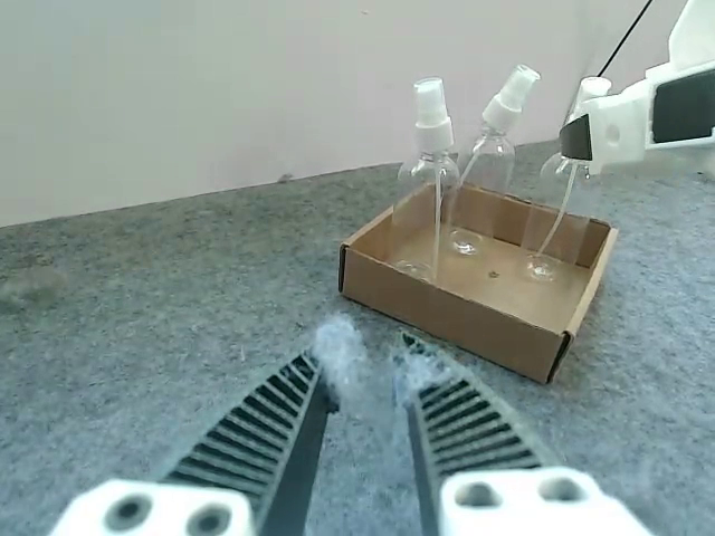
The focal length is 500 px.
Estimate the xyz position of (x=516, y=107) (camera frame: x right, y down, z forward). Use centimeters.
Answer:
(10.9, -10.9, 34.5)

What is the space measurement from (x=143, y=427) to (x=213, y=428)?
18.5 cm

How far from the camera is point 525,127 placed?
636 millimetres

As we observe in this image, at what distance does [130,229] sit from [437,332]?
0.26 meters

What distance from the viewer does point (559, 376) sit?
0.30 metres

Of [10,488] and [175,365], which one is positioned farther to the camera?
[175,365]

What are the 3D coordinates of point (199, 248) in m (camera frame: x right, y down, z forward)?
(-0.123, -0.015, 0.396)

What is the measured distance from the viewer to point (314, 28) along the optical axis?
44.6 centimetres

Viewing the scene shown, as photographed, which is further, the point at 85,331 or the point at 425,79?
the point at 425,79

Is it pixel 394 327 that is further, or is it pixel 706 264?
pixel 706 264

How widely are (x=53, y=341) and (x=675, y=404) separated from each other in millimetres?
365

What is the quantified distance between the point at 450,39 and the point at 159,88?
11.50 inches

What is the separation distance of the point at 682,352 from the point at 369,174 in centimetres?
32.3

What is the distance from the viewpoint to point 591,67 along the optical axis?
2.102 feet

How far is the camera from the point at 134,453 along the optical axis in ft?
0.80

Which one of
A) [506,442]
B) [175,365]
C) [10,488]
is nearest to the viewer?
[506,442]

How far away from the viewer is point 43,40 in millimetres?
357

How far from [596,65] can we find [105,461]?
0.68 m

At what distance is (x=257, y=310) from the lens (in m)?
0.34

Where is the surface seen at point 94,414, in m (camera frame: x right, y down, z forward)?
(-0.135, 0.076, 0.260)

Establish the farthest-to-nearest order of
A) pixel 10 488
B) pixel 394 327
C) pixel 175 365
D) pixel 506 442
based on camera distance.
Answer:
1. pixel 394 327
2. pixel 175 365
3. pixel 10 488
4. pixel 506 442

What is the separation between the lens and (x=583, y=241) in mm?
398

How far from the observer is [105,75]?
1.271 ft
